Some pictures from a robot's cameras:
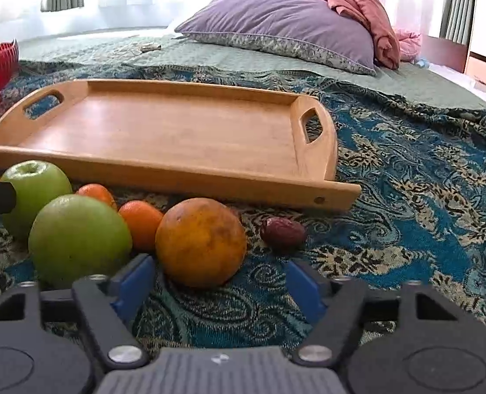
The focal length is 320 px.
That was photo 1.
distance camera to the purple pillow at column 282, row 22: 0.88 meters
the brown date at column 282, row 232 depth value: 0.20 meters
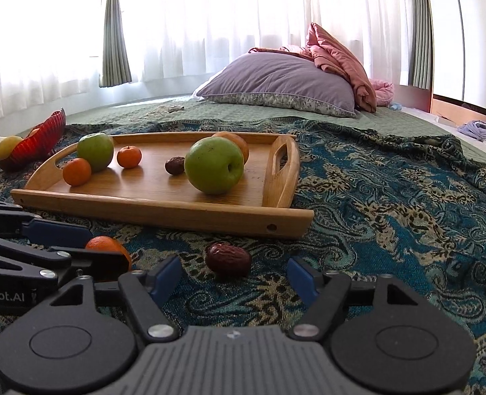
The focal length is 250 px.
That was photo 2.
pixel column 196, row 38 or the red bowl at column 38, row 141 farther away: Pixel column 196, row 38
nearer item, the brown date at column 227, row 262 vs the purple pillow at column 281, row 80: The brown date
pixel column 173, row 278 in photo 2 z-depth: 0.11 meters
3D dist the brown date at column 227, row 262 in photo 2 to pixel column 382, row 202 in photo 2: 0.18 meters
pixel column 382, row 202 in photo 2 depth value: 0.24 meters
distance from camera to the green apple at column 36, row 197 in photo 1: 0.17 meters
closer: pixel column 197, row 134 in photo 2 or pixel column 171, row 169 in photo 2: Pixel column 171, row 169 in photo 2
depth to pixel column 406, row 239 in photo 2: 0.16 meters
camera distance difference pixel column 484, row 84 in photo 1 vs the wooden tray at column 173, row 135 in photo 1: 0.64 meters
